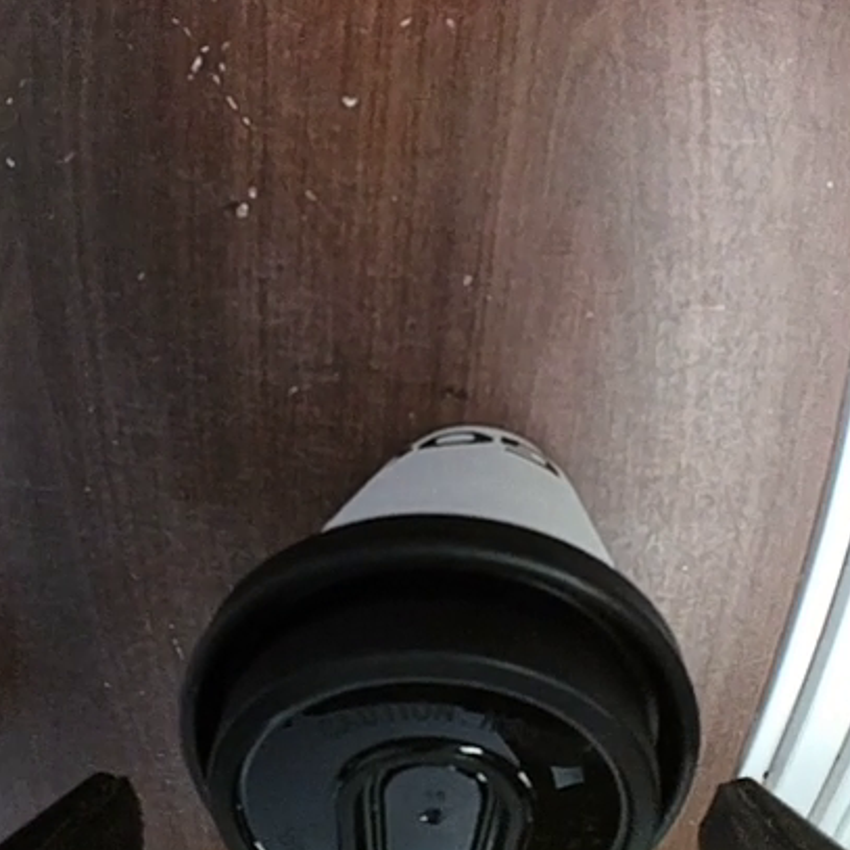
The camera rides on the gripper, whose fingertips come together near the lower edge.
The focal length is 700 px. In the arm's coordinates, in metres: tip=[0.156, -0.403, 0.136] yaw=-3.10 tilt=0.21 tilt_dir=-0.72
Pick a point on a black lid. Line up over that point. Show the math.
Black lid: at (441, 715)
Going straight down, the gripper lands at: (426, 813)
Gap right in the image ~ 0.002 m
Gap up in the image ~ 0.020 m
Image right, in the arm's axes = (cos(yaw), sin(yaw)) = (cos(-3.10), sin(-3.10)) = (-0.999, -0.042)
Image up, in the arm's axes = (-sin(yaw), cos(yaw)) = (0.042, -0.999)
Move = gap right * image right + gap up * image up = 0.002 * (-0.999, -0.042) + 0.020 * (0.042, -0.999) = (-0.001, -0.020) m
New position = tip + move = (0.156, -0.403) + (-0.001, -0.020) = (0.155, -0.423) m
Distance to move = sqrt((-0.001)**2 + (-0.020)**2) = 0.02002 m
Lined up before moving (within 0.02 m)? 0.02002 >= 0.02, so no
